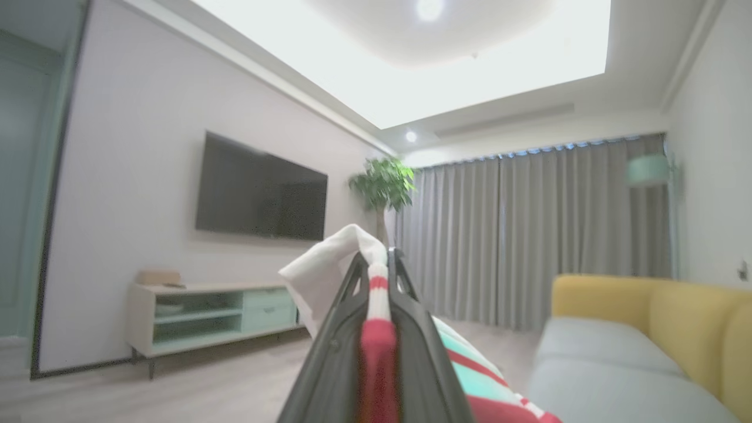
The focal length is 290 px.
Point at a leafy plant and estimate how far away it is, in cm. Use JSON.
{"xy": [383, 183], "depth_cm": 333.5}
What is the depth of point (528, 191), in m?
3.338
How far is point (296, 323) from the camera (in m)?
2.330
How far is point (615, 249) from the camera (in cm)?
281.1
